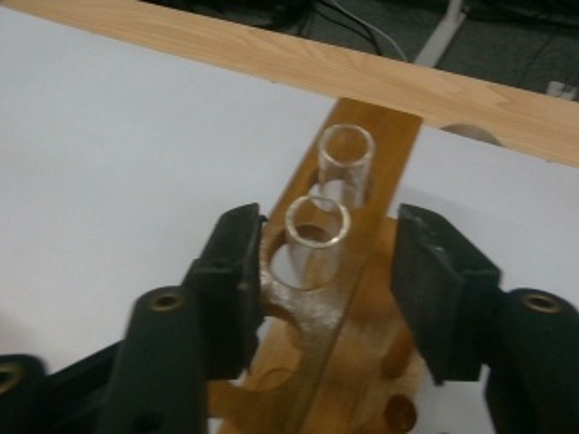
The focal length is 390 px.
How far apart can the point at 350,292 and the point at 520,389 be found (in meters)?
0.054

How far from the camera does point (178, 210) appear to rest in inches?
9.43

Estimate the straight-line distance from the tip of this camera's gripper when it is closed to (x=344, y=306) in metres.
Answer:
0.018

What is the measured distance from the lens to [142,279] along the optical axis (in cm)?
21.3

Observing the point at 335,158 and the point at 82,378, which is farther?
the point at 335,158

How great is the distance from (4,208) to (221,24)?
273 mm

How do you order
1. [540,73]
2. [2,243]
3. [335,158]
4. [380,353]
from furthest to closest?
[540,73] → [2,243] → [380,353] → [335,158]

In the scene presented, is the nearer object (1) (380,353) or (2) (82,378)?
(2) (82,378)

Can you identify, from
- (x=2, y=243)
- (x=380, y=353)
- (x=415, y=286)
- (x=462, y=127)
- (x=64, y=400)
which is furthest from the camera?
(x=462, y=127)

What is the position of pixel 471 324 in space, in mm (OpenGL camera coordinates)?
(34, -20, -74)

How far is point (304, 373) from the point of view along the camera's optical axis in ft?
0.321

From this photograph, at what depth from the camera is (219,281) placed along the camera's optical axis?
0.243 ft

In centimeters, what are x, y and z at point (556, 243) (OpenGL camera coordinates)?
(14.6, -1.4, -21.3)

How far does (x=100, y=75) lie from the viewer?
329 millimetres

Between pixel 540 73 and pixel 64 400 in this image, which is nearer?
pixel 64 400

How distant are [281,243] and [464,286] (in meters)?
0.056

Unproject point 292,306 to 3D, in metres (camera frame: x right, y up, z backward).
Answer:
(0.001, -0.025, -0.108)

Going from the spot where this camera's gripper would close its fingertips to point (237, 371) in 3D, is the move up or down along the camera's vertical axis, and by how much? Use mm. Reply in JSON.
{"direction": "down", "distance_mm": 24}

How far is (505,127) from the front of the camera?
0.294 metres

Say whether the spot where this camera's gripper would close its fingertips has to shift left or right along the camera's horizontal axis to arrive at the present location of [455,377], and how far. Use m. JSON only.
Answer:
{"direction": "right", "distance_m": 0.024}

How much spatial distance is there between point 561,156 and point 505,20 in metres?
1.535

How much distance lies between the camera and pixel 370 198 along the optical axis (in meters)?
0.129

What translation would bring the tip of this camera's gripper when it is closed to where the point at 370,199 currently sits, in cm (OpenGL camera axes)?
(1.8, 1.4, -1.6)

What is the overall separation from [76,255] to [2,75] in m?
0.224

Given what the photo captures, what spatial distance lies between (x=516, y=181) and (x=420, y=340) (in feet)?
0.633

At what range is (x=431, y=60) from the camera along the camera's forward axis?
1323mm

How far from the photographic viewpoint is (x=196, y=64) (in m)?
0.330
